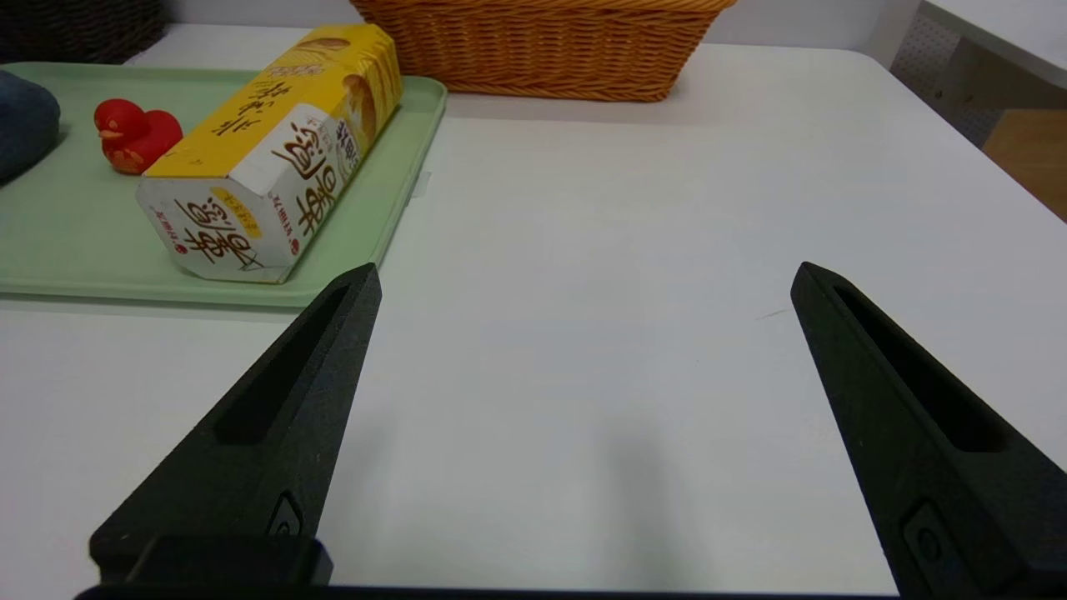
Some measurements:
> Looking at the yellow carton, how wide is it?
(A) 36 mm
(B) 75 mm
B
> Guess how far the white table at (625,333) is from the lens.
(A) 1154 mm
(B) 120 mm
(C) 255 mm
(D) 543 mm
C
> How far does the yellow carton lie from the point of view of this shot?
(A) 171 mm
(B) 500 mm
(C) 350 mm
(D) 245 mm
D
